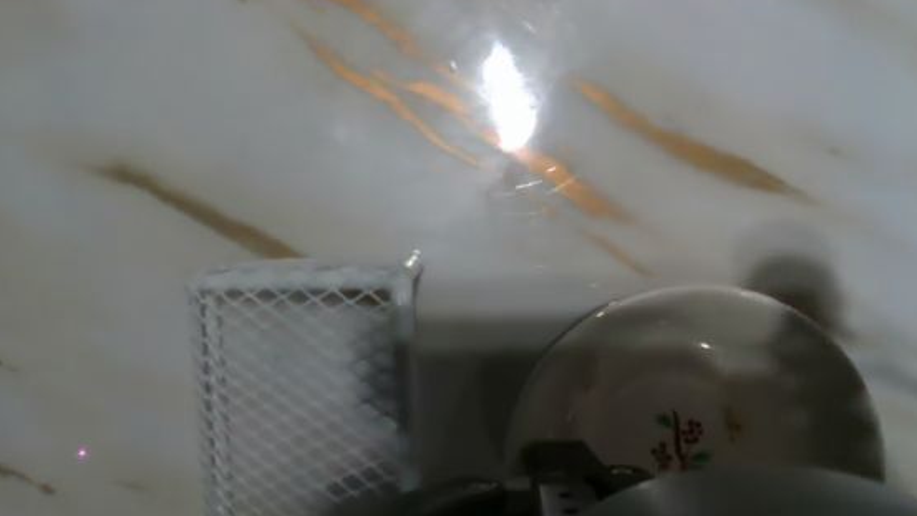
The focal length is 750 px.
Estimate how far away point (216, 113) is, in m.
0.218
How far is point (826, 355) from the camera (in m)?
0.212
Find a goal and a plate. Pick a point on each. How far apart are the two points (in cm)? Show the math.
Goal: at (304, 408), depth ~ 22.4 cm
Plate: at (695, 408), depth ~ 20.9 cm
Gap in the image plane ~ 11.2 cm
Depth gap = 22.4 - 20.9 = 1.5 cm
Distance = sqrt(gap in the image plane**2 + depth gap**2) = sqrt(11.2**2 + 1.5**2) = 11.3 cm
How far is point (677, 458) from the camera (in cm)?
20.9
